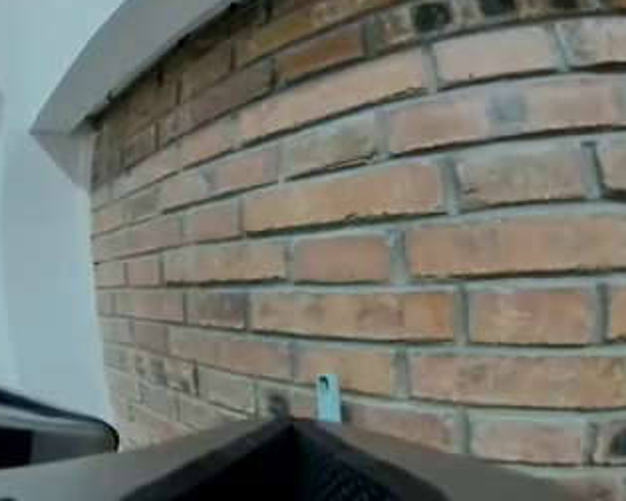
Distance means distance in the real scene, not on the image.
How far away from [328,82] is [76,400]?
77.9 cm

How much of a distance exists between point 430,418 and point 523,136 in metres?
0.265

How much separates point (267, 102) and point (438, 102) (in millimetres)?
199

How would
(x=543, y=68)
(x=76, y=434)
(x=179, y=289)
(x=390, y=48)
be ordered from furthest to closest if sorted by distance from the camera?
(x=179, y=289) → (x=390, y=48) → (x=543, y=68) → (x=76, y=434)

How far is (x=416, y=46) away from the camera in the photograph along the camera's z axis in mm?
260

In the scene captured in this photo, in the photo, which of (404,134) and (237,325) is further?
(237,325)

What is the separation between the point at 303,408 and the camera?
1.038 ft

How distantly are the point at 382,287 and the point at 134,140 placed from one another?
20.18 inches

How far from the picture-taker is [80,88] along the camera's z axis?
409mm

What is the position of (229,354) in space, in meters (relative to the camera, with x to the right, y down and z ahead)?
(-0.109, 0.137, 0.371)

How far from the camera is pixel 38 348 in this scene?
46.4 cm

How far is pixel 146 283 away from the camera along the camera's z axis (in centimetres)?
46.6

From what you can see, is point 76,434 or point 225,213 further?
point 225,213

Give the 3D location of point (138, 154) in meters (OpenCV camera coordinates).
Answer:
(-0.315, -0.178, 0.483)

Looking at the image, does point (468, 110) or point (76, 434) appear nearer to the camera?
point (76, 434)

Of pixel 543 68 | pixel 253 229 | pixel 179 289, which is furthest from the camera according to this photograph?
pixel 179 289

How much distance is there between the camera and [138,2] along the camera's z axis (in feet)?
0.912

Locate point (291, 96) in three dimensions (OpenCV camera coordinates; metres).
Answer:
(-0.024, -0.180, 0.329)

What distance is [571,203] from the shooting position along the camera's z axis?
0.202m

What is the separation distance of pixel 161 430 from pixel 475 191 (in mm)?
604

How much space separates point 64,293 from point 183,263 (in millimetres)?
373

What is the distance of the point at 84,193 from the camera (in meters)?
0.580

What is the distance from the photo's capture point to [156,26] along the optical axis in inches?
12.90
